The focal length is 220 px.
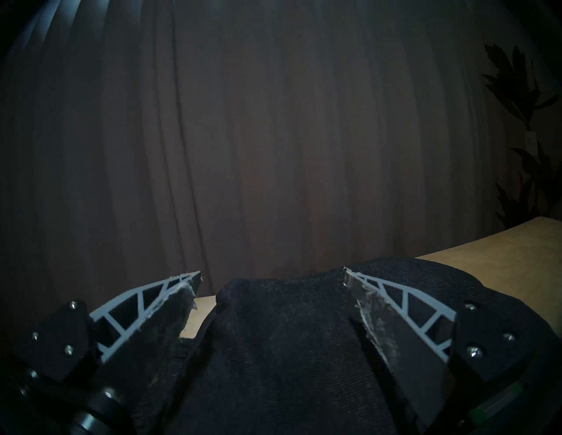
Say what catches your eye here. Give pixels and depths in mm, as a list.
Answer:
- black pants (283, 334): 120 mm

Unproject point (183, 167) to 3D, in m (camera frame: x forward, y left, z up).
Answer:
(0.815, 0.360, 0.191)

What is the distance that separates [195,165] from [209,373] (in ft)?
2.71

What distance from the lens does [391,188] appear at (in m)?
0.92

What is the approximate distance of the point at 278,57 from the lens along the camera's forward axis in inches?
31.81

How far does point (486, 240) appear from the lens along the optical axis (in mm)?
418

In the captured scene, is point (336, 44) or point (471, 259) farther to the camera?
point (336, 44)

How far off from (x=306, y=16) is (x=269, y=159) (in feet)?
2.16

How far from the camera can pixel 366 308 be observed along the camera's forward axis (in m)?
0.09

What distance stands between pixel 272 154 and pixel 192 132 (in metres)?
0.32

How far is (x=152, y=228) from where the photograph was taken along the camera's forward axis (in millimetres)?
823

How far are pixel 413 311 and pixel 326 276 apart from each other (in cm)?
12.1

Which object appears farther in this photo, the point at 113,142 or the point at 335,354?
the point at 113,142

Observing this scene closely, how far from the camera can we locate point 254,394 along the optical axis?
86mm

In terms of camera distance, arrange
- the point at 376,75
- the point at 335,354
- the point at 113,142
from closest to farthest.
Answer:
the point at 335,354 → the point at 113,142 → the point at 376,75

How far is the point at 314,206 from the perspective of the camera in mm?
909

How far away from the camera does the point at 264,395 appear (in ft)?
0.28

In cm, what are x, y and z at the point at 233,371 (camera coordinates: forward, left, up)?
(9.6, 2.1, -7.5)
